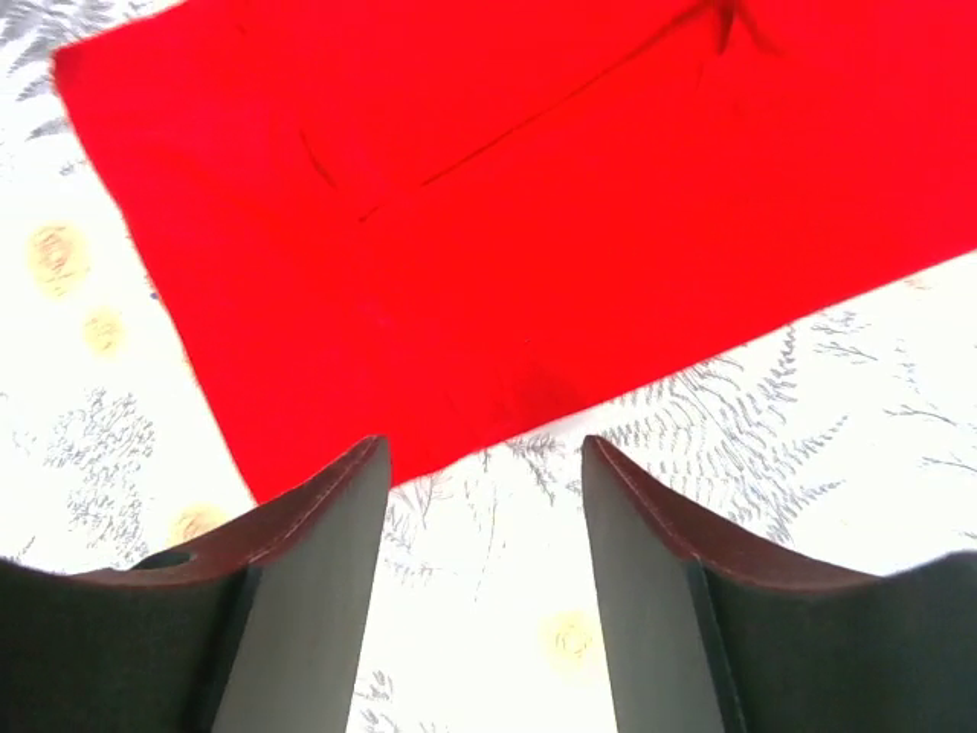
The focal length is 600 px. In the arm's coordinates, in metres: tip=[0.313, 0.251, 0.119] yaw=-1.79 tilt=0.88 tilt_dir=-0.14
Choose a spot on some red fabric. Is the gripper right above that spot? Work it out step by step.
Red fabric: pixel (435, 225)
Going straight down, the gripper lands at: (510, 421)
Error right in the image: about -0.031 m
Error up in the image: about 0.080 m
Image right, in the arm's axes = (cos(yaw), sin(yaw)) = (cos(-1.79), sin(-1.79)) = (-0.217, -0.976)
Image up, in the arm's axes = (-sin(yaw), cos(yaw)) = (0.976, -0.217)
Move = error right * image right + error up * image up = -0.031 * (-0.217, -0.976) + 0.080 * (0.976, -0.217) = (0.085, 0.013) m
Goal = tip + move = (0.313, 0.251) + (0.085, 0.013) = (0.398, 0.264) m
Distance to move = sqrt(0.085^2 + 0.013^2) = 0.086 m
Lined up (within 0.02 m)? 0.086 >= 0.02, so no
